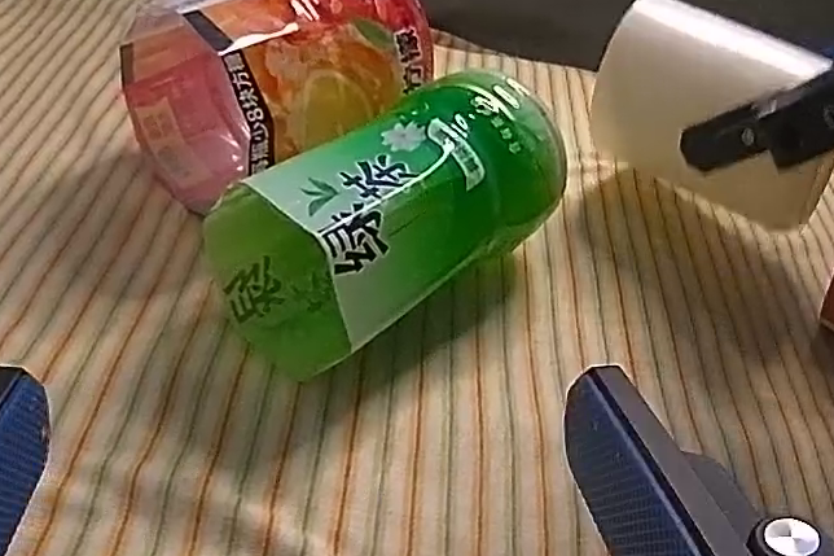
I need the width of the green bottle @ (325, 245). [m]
Roughly 0.05 meters.
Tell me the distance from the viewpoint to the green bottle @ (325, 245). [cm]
Roughly 20 centimeters.
